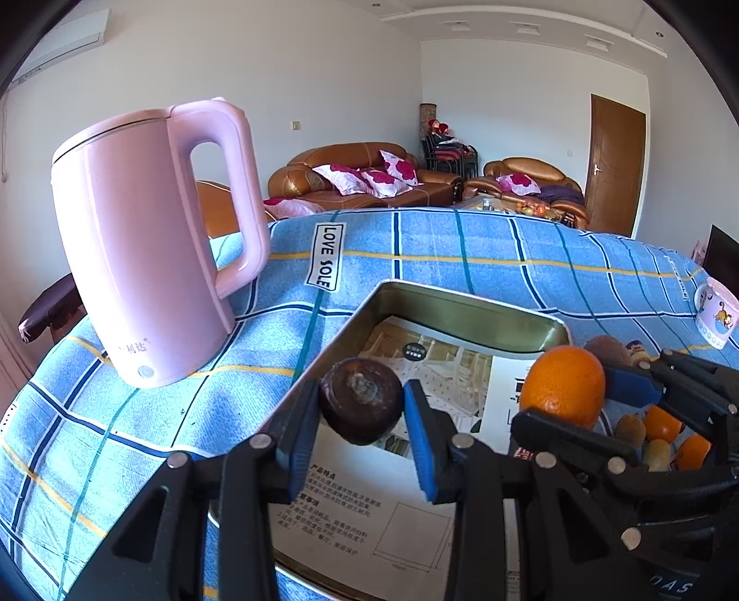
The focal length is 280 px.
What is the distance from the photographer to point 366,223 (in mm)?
321

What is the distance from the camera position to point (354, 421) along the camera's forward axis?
10.3 cm

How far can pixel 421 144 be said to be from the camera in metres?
3.468

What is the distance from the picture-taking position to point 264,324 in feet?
0.807

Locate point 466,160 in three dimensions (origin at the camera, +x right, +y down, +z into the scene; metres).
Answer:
(1.407, -2.081, 3.183)

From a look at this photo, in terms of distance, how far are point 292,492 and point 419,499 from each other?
89mm

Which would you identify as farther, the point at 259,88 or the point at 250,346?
the point at 259,88

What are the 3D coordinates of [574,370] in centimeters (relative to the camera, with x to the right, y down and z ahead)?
(8.3, 2.1, 8.5)

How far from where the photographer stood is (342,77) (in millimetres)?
2210

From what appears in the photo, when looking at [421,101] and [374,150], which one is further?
[421,101]

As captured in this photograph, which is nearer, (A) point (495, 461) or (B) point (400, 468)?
(A) point (495, 461)

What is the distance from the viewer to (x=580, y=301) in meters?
0.257

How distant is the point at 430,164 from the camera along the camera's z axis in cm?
340.6

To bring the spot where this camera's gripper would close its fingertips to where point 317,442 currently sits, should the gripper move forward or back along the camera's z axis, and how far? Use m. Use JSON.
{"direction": "forward", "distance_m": 0.022}

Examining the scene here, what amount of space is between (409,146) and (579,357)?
4.162 m

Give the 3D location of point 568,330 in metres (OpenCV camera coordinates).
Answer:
(0.144, 0.010, 0.159)

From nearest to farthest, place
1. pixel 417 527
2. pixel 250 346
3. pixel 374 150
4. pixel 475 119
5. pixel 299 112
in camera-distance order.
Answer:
pixel 417 527, pixel 250 346, pixel 299 112, pixel 374 150, pixel 475 119

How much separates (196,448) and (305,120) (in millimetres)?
2814

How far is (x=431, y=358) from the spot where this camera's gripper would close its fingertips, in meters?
0.094

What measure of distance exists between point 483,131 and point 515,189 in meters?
1.320

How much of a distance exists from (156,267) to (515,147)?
429.8cm

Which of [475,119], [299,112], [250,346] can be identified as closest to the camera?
[250,346]

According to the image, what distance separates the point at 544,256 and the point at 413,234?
0.169 m

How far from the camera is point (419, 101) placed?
10.812 feet

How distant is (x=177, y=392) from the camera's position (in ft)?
0.613

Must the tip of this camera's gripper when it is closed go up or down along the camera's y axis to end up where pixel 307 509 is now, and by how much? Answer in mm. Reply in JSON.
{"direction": "down", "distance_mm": 65}

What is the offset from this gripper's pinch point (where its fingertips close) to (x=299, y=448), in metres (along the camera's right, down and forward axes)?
(-0.019, 0.007, -0.050)
